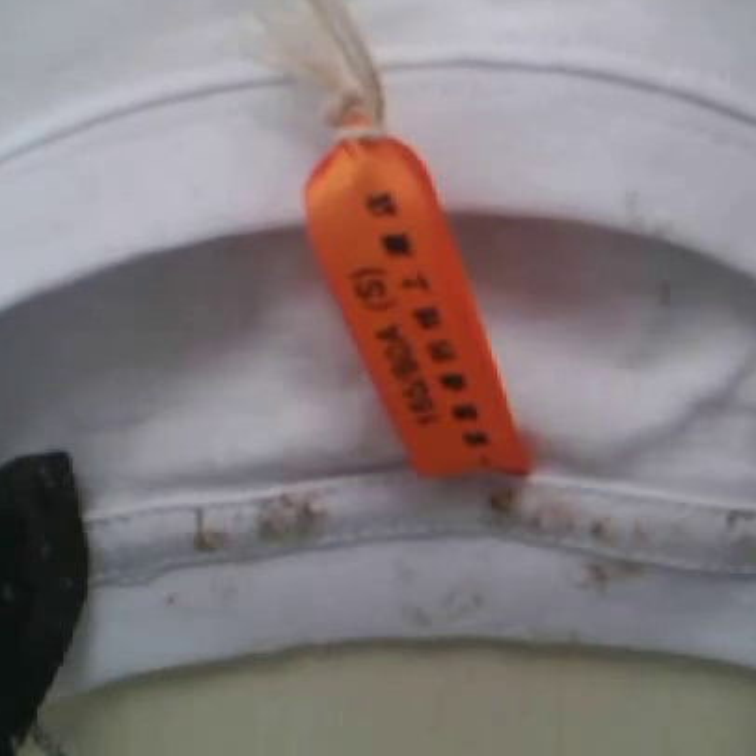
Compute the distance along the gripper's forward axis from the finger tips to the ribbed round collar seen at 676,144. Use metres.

0.010 metres

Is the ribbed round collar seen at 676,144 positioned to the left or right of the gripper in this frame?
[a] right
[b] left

[a]

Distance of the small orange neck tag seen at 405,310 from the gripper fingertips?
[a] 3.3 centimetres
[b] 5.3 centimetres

[a]

